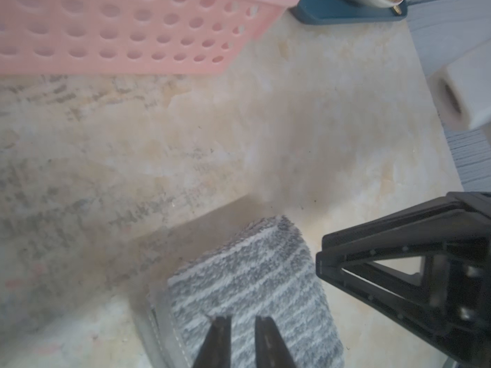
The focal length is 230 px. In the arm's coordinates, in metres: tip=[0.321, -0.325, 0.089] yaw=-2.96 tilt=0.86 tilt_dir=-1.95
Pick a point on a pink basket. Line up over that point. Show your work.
Pink basket: pixel (75, 22)
Going straight down, the gripper lands at: (189, 295)
Gap right in the image ≈ -0.069 m
Gap up in the image ≈ 0.116 m
Image right, in the arm's axes = (cos(yaw), sin(yaw)) = (cos(-2.96), sin(-2.96)) = (-0.984, -0.181)
Image up, in the arm's axes = (-sin(yaw), cos(yaw)) = (0.181, -0.984)
Move = gap right * image right + gap up * image up = -0.069 * (-0.984, -0.181) + 0.116 * (0.181, -0.984) = (0.089, -0.102) m
Target = tip + move = (0.321, -0.325) + (0.089, -0.102) = (0.410, -0.427) m
Distance to move = sqrt(0.089^2 + (-0.102)^2) = 0.135 m
Lined up before moving (within 0.02 m)? 0.135 >= 0.02, so no
